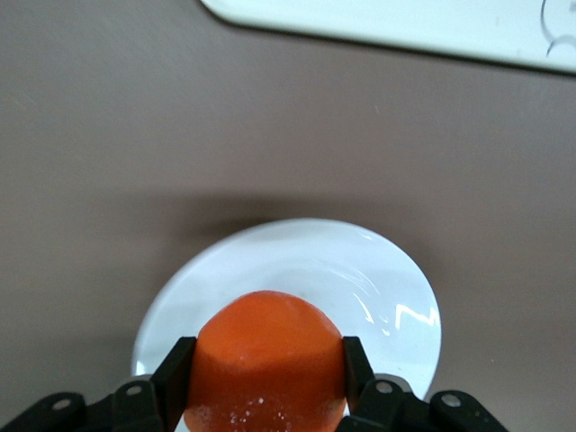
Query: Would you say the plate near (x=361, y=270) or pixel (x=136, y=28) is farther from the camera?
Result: The plate near (x=361, y=270), it's more distant.
